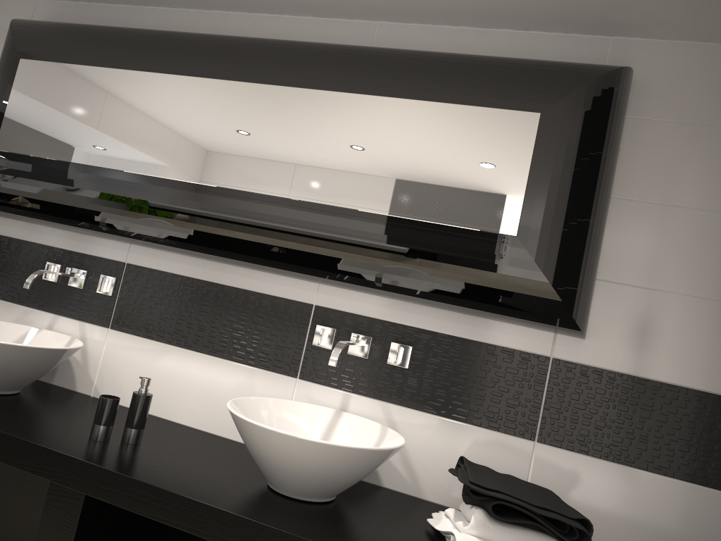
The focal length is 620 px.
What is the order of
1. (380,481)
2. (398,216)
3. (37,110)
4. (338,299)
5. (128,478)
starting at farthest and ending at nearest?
(37,110) → (338,299) → (380,481) → (398,216) → (128,478)

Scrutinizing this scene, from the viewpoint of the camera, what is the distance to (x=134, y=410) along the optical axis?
200 centimetres

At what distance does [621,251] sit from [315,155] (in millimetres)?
1064

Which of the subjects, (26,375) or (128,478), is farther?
(26,375)

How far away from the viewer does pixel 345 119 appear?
2114 millimetres

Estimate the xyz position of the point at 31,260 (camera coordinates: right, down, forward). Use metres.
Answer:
(-1.44, 0.05, 2.73)

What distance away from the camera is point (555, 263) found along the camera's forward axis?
6.13ft

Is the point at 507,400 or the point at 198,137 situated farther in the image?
the point at 198,137

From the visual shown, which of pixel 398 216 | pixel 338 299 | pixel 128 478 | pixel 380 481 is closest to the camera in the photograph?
pixel 128 478

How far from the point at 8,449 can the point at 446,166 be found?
5.12 ft

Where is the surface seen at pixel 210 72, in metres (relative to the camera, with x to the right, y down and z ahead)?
(-0.55, -0.66, 2.31)

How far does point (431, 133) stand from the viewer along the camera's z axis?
6.62ft

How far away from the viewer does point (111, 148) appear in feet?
7.80

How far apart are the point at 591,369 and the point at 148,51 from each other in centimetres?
199

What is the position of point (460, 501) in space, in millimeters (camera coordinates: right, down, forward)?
(332, 833, 2064)

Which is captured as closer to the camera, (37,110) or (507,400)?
(507,400)

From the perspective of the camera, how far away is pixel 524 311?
1.94m

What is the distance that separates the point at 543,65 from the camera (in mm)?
2006

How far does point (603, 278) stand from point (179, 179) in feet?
4.96

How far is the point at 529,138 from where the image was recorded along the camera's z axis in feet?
6.31

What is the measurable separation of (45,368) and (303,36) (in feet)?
5.26

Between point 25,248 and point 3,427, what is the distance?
1106 millimetres

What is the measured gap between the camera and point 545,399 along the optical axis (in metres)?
2.04
